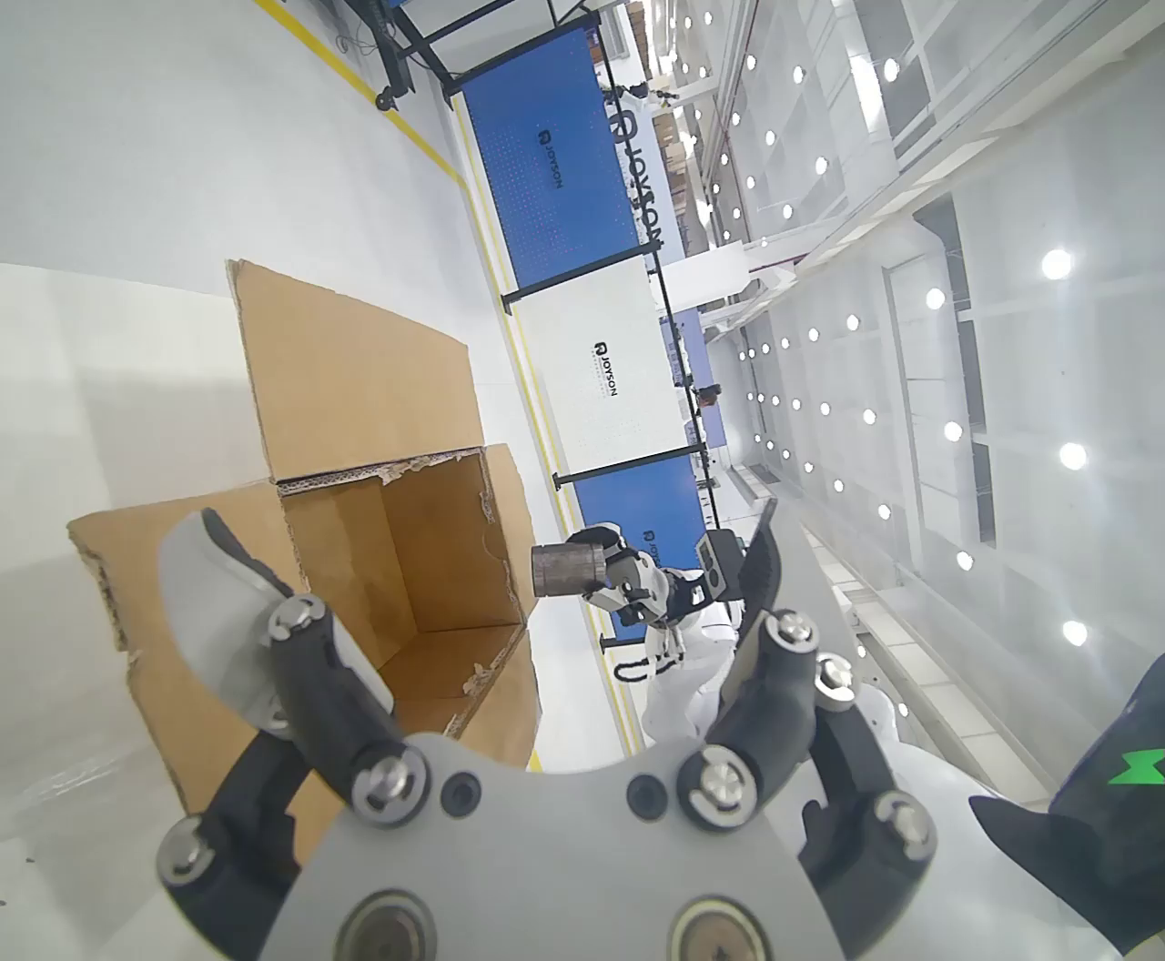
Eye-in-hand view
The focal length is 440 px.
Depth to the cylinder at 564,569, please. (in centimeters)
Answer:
roughly 40.9 cm
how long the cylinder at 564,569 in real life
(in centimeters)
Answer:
roughly 6.9 cm
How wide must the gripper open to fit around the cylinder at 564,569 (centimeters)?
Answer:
roughly 4.8 cm
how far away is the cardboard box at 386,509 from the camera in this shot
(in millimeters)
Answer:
roughly 558 mm
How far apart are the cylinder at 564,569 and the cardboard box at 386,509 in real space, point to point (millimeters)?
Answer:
roughly 275 mm
